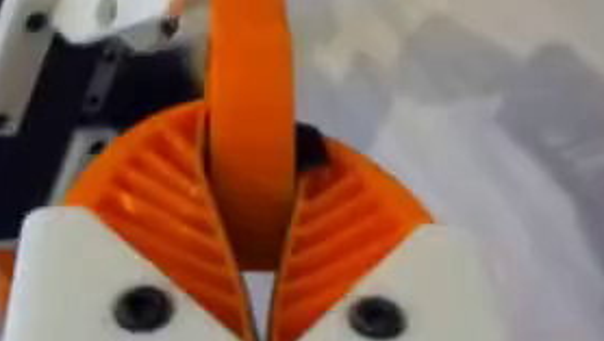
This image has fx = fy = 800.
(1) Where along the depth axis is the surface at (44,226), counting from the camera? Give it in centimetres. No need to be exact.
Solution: 15
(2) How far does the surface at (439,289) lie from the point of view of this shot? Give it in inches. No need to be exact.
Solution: 6
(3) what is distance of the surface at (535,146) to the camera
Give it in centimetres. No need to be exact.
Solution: 34
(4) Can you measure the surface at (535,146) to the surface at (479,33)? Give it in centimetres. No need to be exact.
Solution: 6
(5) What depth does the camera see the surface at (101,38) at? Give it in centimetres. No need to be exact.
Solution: 24
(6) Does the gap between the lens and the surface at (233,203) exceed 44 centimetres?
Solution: no
